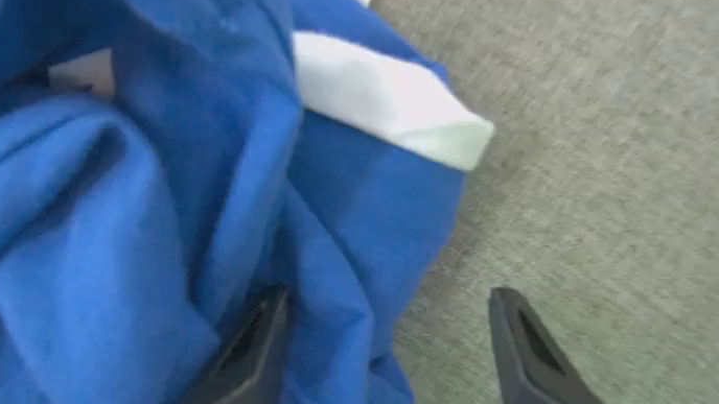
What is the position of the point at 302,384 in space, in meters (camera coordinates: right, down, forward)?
(-0.012, 0.037, 0.103)

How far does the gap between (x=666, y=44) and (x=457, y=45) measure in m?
0.050

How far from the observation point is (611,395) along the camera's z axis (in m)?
0.120

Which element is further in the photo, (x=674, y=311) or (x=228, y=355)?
(x=674, y=311)

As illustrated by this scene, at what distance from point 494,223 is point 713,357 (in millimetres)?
62

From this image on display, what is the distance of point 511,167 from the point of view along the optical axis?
0.412 feet

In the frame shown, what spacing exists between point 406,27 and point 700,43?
0.234ft

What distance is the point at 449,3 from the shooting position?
0.425 ft

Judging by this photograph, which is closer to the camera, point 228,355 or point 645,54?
point 228,355

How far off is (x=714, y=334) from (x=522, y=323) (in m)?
0.059

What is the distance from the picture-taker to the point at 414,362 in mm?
128

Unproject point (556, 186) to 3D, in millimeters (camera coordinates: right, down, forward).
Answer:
(48, -4, 124)

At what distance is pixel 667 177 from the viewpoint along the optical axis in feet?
0.395

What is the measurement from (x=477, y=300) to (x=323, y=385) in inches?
1.77

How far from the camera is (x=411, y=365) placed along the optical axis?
5.04 inches

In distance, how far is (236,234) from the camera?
3.70 inches

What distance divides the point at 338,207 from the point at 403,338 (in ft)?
0.137

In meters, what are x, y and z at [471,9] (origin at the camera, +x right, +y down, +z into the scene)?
(0.027, -0.047, 0.129)

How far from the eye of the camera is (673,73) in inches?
4.80

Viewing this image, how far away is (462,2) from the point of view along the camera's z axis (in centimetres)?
12.9
